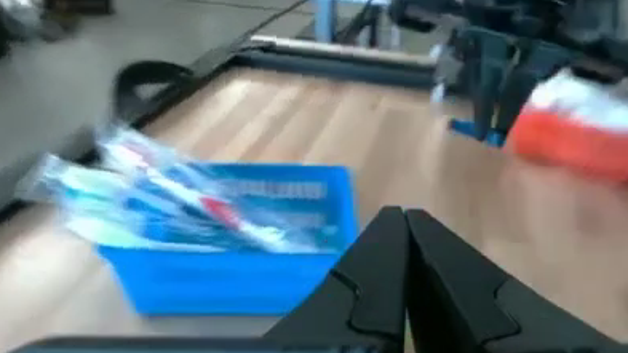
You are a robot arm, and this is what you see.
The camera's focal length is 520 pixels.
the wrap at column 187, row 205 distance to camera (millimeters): 358
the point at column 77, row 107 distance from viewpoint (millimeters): 2806
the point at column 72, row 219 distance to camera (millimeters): 315
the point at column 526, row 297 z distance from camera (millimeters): 66
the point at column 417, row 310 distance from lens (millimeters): 87
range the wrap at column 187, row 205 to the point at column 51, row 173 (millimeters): 84
